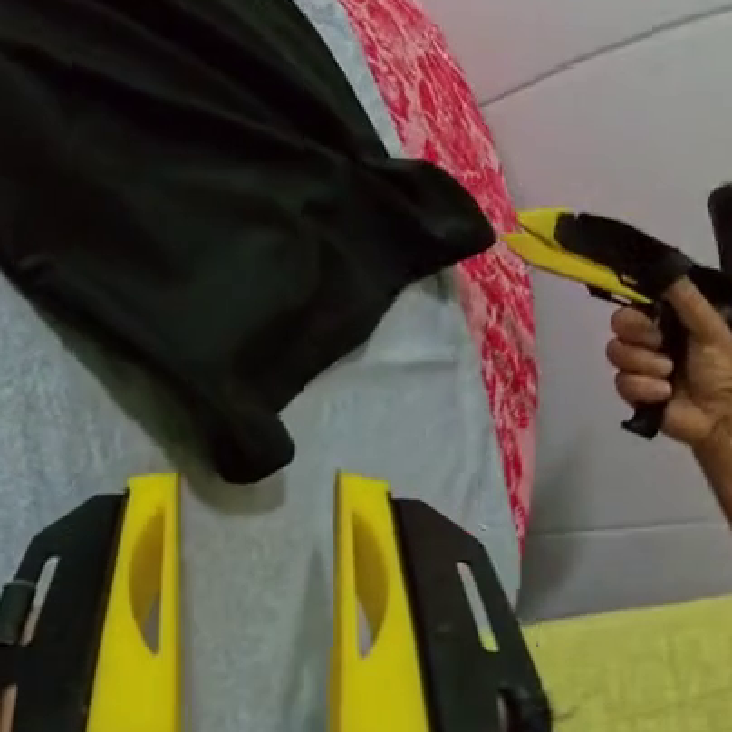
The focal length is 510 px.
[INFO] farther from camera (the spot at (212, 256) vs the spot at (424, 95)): the spot at (424, 95)
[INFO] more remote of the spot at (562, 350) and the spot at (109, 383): the spot at (562, 350)
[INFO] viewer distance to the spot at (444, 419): 0.334 metres
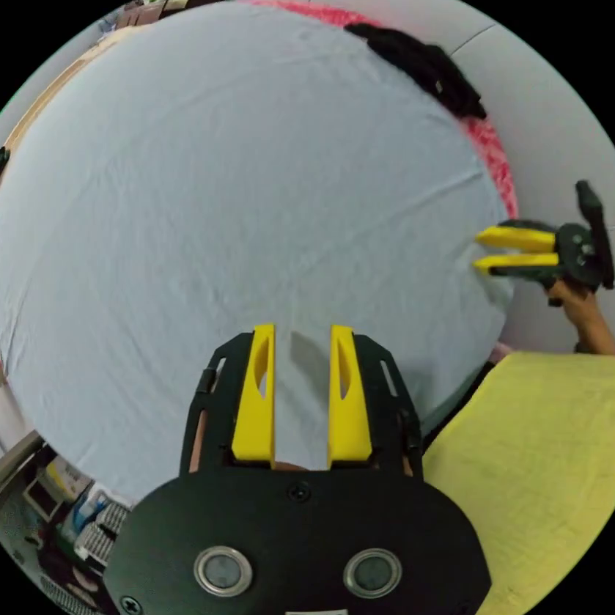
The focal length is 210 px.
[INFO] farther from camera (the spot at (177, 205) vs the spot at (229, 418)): the spot at (177, 205)
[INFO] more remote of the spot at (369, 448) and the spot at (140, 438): the spot at (140, 438)
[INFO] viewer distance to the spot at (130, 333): 0.164 metres
